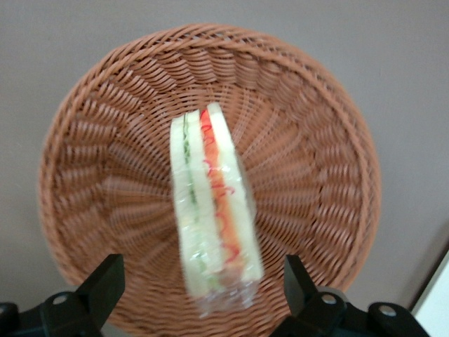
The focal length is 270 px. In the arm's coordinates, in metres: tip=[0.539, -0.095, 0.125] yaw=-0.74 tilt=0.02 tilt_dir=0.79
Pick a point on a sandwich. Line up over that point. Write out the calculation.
Sandwich: at (214, 211)
Going straight down, the gripper lands at: (206, 255)
Offset right in the image ≈ 0.004 m
Offset up in the image ≈ 0.024 m
Image right, in the arm's axes = (cos(yaw), sin(yaw)) = (cos(-0.74), sin(-0.74)) = (0.738, -0.674)
Image up, in the arm's axes = (-sin(yaw), cos(yaw)) = (0.674, 0.738)
Move = offset right × image right + offset up × image up = 0.004 × (0.738, -0.674) + 0.024 × (0.674, 0.738) = (0.019, 0.015) m
New position = tip + move = (0.539, -0.095) + (0.019, 0.015) = (0.558, -0.080) m
Length of the move = √(0.019² + 0.015²) = 0.024 m
Lined up before the move (within 0.02 m)? 0.024 ≥ 0.02, so no
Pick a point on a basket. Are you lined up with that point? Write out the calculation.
Basket: at (99, 126)
Going straight down, the gripper lands at: (206, 255)
Offset right in the image ≈ -0.102 m
Offset up in the image ≈ 0.081 m
Image right, in the arm's axes = (cos(yaw), sin(yaw)) = (cos(-0.74), sin(-0.74)) = (0.738, -0.674)
Image up, in the arm's axes = (-sin(yaw), cos(yaw)) = (0.674, 0.738)
Move = offset right × image right + offset up × image up = -0.102 × (0.738, -0.674) + 0.081 × (0.674, 0.738) = (-0.021, 0.129) m
New position = tip + move = (0.539, -0.095) + (-0.021, 0.129) = (0.518, 0.034) m
Length of the move = √((-0.021)² + 0.129²) = 0.131 m
Lined up (within 0.02 m)? 0.131 ≥ 0.02, so no
